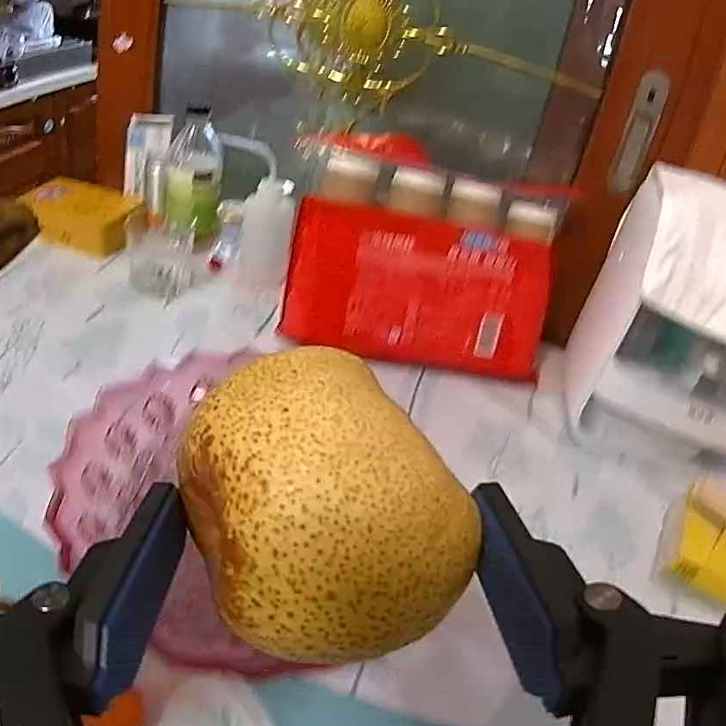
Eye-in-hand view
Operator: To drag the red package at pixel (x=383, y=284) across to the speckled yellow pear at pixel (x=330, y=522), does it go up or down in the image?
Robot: Down
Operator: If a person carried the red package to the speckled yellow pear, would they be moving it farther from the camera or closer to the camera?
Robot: Closer
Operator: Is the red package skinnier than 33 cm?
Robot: Yes
